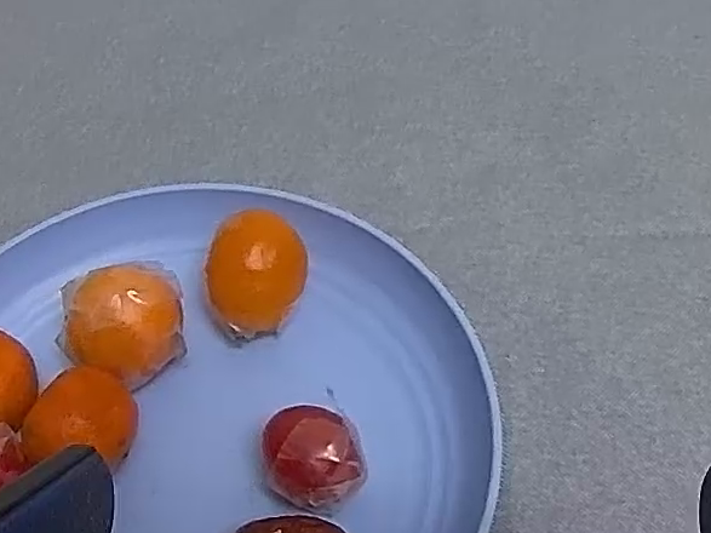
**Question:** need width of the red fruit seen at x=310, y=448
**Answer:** 1.1 inches.

